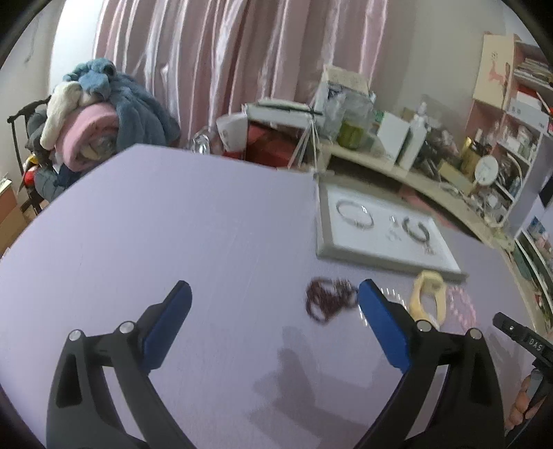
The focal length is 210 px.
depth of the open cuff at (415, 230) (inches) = 14
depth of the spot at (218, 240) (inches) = 10
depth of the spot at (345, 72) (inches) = 26
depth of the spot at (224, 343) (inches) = 6
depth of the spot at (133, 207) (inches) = 11
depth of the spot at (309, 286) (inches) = 9
